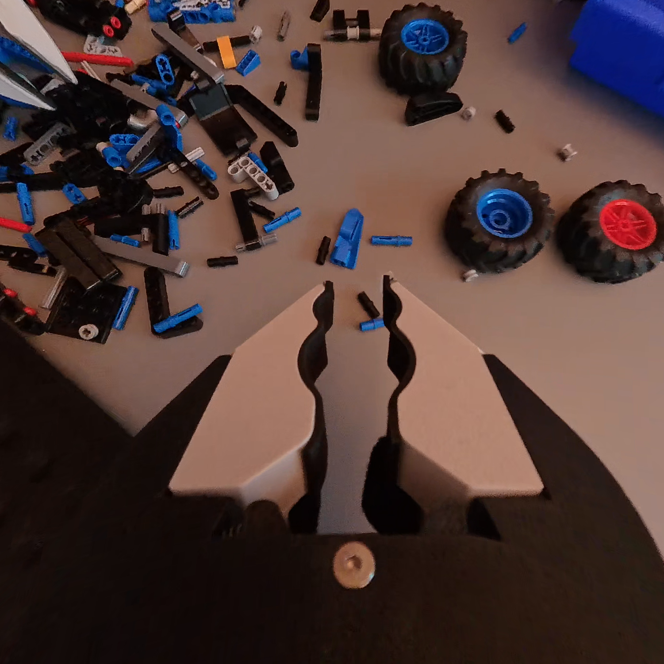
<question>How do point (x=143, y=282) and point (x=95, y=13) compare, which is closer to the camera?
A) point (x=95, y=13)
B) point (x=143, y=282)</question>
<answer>B) point (x=143, y=282)</answer>
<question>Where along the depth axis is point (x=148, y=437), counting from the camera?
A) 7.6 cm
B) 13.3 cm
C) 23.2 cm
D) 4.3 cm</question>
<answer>A) 7.6 cm</answer>
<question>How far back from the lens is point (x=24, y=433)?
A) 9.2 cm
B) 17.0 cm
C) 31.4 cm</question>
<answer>B) 17.0 cm</answer>
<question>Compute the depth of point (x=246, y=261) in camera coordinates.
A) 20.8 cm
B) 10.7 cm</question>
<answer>A) 20.8 cm</answer>
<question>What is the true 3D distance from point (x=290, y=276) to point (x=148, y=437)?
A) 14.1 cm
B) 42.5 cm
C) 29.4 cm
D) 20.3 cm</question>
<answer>A) 14.1 cm</answer>
